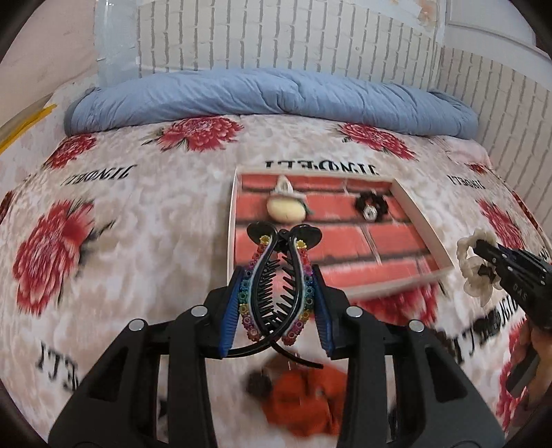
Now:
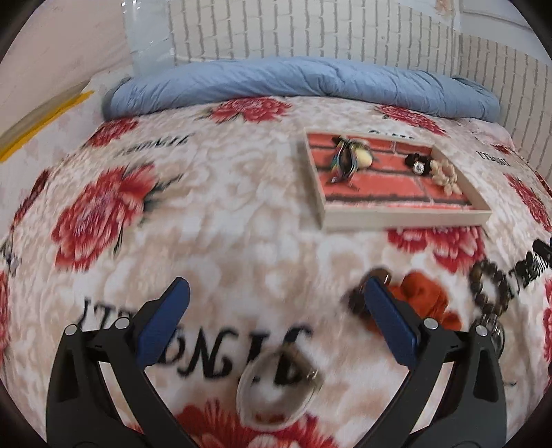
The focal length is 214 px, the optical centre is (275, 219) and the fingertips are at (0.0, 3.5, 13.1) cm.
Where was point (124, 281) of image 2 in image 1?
[66, 332]
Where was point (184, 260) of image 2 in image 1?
[108, 322]
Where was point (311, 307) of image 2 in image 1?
[210, 383]
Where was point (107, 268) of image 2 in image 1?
[54, 318]
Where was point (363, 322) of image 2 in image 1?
[260, 404]
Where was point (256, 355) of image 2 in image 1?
[162, 414]
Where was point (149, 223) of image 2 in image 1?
[82, 277]
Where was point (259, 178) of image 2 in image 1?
[180, 232]
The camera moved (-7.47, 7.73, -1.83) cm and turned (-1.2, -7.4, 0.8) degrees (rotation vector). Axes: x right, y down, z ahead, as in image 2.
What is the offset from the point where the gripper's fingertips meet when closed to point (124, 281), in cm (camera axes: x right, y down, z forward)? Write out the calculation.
Match in image 1: (66, 332)
Lens distortion: too large to triangulate
Estimated depth ≈ 19.6 cm
Right of the camera ≈ -17.8 cm
Down from the camera ≈ 7.3 cm
From the fingertips = (right, down, depth) - fingertips = (-17.8, 7.3, 19.6) - (0.0, 3.5, 13.1) = (-17.8, 3.8, 6.5) cm
If I closed now, would that point be between the fingertips? no
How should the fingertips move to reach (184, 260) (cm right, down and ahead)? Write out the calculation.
Match in image 1: (108, 322)
Lens distortion: too large to triangulate
Estimated depth ≈ 22.1 cm
Right of the camera ≈ -10.2 cm
Down from the camera ≈ 4.6 cm
From the fingertips = (right, down, depth) - fingertips = (-10.2, 4.6, 22.1) - (0.0, 3.5, 13.1) = (-10.2, 1.1, 9.0) cm
If I closed now, would that point be between the fingertips? no
